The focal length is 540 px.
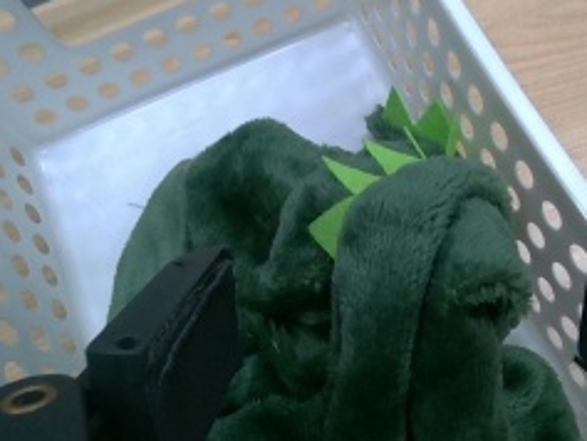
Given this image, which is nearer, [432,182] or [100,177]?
[432,182]

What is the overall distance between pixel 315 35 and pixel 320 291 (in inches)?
6.06

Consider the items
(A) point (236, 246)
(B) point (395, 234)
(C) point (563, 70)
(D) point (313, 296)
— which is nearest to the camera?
(B) point (395, 234)

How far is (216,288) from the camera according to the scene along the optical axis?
91 millimetres

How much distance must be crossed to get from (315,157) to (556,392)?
103 millimetres

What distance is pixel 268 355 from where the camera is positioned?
15.3cm

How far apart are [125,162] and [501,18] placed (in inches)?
7.04

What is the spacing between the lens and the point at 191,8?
21.9 cm

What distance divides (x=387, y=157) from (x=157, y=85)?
135 mm

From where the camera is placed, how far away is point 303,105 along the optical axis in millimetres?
237

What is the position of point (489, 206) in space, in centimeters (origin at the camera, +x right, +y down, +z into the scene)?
(4.6, -0.3, 12.2)

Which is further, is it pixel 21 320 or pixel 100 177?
pixel 100 177

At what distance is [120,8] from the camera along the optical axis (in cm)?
21.7

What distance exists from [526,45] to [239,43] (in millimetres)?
126

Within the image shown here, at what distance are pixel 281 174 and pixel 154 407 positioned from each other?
0.308 ft

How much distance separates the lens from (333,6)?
9.37 inches

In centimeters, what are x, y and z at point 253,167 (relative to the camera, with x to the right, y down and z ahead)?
(-1.1, -1.5, 16.0)

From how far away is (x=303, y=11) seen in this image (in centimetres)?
23.6

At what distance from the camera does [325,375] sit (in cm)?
13.9

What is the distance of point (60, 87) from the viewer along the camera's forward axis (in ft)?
0.749

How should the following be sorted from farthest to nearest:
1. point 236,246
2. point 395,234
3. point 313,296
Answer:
point 236,246 > point 313,296 > point 395,234

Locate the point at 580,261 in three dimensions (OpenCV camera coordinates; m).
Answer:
(0.077, 0.011, 0.135)

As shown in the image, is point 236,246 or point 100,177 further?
point 100,177
